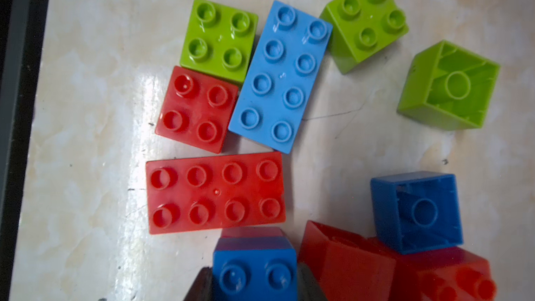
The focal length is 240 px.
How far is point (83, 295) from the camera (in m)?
0.12
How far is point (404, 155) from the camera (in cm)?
13.6
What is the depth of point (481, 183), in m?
0.14
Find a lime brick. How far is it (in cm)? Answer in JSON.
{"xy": [367, 20], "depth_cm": 11.6}
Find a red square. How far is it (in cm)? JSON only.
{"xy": [199, 103], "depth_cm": 11.0}
